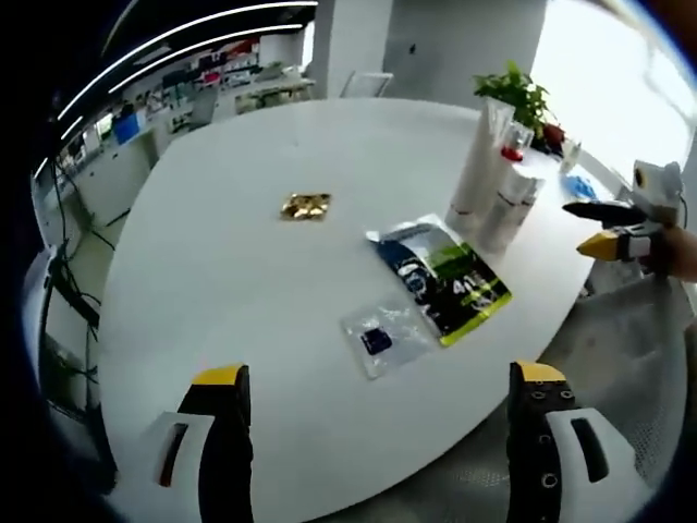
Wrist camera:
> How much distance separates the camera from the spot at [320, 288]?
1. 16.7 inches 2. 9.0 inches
2.
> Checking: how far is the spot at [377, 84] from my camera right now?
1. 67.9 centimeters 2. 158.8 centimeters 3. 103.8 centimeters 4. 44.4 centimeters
3.
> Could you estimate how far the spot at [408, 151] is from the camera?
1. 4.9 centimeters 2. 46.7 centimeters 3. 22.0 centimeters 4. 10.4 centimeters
2.
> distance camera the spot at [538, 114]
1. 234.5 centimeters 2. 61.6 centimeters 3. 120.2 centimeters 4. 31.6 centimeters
2.
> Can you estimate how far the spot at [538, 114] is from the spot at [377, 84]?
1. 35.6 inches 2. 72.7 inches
1.
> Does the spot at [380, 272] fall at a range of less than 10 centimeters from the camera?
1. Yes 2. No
2.
